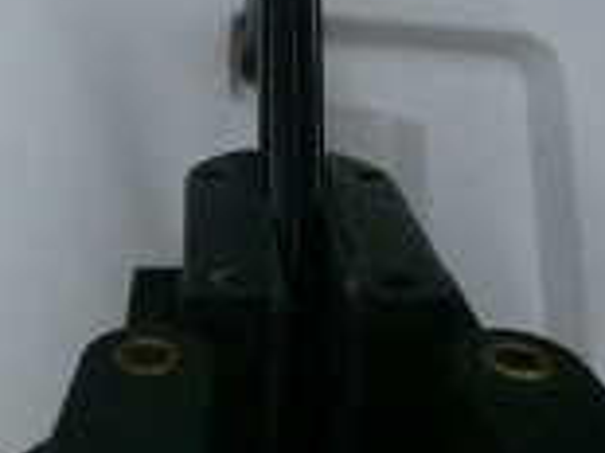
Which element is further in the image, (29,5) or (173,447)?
(29,5)

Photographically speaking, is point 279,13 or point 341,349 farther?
point 279,13

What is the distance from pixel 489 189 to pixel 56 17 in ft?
0.239

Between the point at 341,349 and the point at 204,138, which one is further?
the point at 204,138

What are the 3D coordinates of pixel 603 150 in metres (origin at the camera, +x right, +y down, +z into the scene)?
(0.047, -0.012, 0.139)

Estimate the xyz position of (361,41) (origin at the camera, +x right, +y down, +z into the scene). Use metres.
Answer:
(0.009, -0.031, 0.141)

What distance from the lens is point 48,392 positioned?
0.337ft

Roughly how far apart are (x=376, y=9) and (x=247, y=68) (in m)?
0.027

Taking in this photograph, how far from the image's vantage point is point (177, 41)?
0.125 m

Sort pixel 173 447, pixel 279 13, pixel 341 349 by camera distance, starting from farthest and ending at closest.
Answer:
pixel 279 13 > pixel 341 349 > pixel 173 447

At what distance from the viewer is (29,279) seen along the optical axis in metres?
0.106

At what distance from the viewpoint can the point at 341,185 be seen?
0.096m

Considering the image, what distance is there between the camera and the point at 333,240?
0.284ft

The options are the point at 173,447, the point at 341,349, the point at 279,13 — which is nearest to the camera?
the point at 173,447

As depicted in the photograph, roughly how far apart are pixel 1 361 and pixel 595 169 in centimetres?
9.3

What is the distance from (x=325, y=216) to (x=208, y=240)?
14 millimetres

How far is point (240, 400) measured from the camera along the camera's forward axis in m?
0.077

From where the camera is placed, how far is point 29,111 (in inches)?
4.49

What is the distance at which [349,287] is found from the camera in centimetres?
7.8

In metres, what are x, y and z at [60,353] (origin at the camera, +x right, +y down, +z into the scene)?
(-0.030, 0.016, 0.105)

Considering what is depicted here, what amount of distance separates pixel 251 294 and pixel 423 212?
6.4cm

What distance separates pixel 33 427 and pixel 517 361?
5.8 cm

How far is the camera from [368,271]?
0.079m
